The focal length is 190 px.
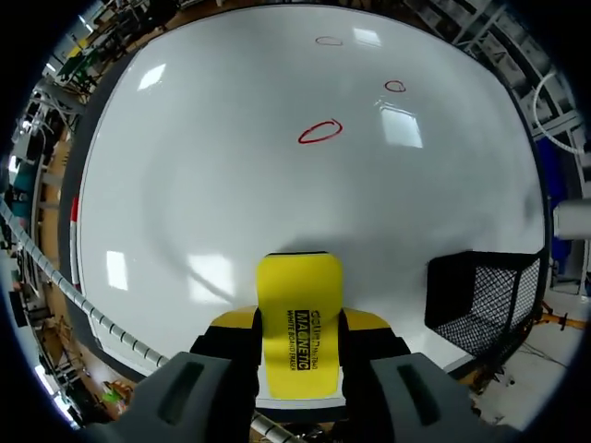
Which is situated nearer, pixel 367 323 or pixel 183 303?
pixel 367 323

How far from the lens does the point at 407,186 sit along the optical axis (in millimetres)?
152

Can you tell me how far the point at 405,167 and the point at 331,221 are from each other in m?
0.087

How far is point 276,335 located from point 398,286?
111 mm

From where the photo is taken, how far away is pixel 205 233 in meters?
0.147

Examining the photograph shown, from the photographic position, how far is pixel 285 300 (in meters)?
0.097

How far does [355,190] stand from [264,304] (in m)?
0.109

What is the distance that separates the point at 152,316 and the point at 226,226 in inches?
5.16

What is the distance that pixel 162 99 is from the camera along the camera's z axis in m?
0.153

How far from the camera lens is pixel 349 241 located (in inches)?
5.84

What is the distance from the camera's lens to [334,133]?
0.153 meters

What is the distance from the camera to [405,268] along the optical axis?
0.486ft

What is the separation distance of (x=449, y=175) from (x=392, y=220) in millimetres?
90

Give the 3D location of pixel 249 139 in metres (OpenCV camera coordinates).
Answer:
(-0.043, -0.074, 0.151)

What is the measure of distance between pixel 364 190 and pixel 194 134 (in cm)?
16.4

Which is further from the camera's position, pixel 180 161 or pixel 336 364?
pixel 180 161

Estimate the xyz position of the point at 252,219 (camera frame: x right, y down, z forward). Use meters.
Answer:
(-0.037, -0.005, 0.148)

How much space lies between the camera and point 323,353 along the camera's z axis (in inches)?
3.71

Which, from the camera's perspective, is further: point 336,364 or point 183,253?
point 183,253

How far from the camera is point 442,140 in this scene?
156mm

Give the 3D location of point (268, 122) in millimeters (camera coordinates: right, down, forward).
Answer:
(-28, -91, 153)
